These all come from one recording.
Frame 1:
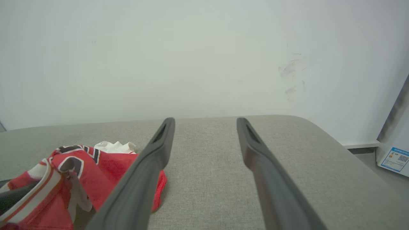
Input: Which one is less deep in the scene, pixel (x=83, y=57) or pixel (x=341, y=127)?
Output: pixel (x=83, y=57)
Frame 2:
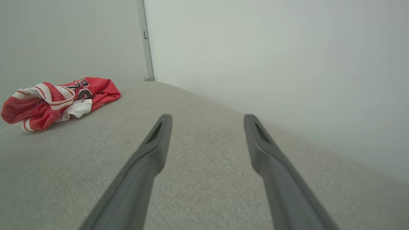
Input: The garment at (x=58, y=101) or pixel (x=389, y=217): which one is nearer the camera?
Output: pixel (x=389, y=217)
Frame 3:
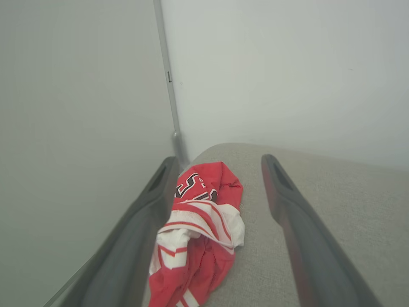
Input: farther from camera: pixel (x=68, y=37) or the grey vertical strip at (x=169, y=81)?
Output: the grey vertical strip at (x=169, y=81)
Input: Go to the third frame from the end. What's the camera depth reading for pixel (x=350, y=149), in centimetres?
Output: 76.6cm
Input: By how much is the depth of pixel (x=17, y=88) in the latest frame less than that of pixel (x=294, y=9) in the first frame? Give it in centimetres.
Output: 10.5cm
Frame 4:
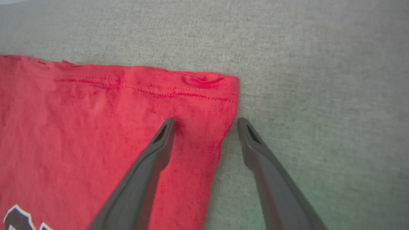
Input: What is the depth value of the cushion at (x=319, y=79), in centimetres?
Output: 12.0cm
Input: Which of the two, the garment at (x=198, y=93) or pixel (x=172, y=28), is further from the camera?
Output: pixel (x=172, y=28)
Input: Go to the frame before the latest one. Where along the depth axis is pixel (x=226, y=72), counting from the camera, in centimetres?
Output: 65.4cm
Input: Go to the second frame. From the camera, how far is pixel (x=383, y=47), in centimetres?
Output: 35.5cm
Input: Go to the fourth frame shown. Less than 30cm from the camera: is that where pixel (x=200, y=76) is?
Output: yes
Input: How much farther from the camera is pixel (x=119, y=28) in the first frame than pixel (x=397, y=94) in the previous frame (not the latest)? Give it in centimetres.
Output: 10.7cm
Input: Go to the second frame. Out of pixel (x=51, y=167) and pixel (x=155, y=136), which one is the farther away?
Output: pixel (x=51, y=167)
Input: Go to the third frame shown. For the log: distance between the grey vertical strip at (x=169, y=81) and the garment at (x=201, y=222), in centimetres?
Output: 63.5cm
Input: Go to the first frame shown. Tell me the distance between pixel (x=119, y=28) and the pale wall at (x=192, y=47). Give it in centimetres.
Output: 26.8cm
